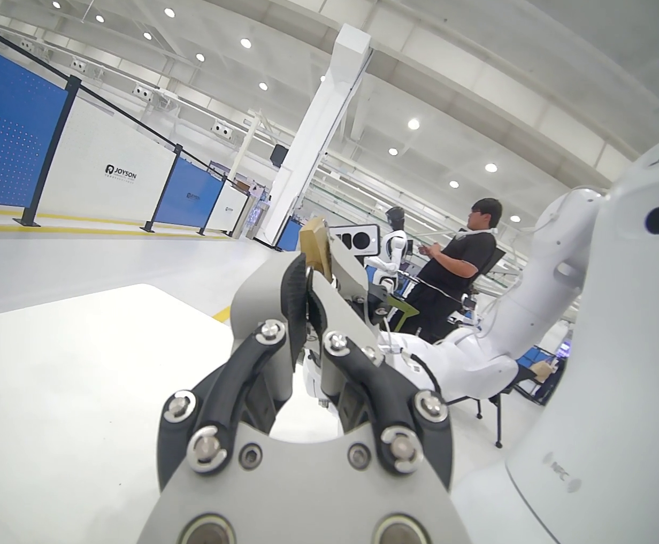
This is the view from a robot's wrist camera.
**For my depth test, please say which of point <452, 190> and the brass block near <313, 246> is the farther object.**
Point <452, 190>

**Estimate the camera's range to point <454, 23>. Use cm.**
About 443.1 centimeters

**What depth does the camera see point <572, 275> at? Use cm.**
About 41.5 centimeters

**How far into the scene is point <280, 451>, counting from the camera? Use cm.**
About 6.7 centimeters

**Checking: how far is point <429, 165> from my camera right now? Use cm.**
About 690.2 centimeters

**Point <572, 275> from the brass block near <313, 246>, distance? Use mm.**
About 473 millimeters

